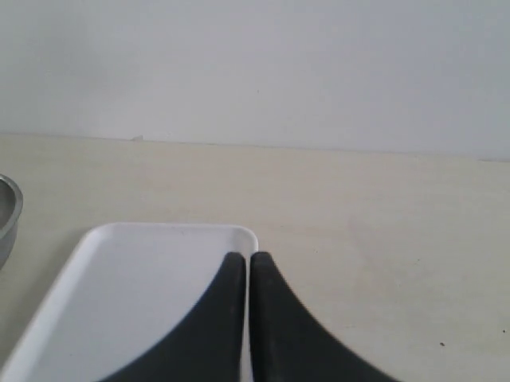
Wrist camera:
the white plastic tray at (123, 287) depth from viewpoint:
15.9 in
